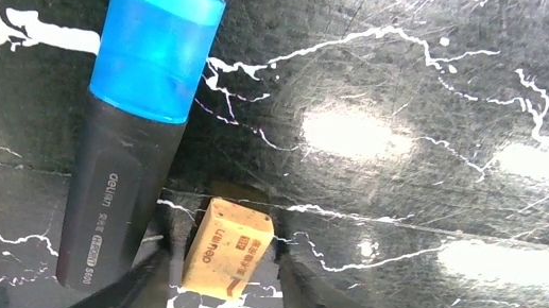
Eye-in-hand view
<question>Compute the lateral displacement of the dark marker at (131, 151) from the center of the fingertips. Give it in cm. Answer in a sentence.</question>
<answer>The lateral move that lines the hand up with the dark marker at (131, 151) is 2.6 cm left.</answer>
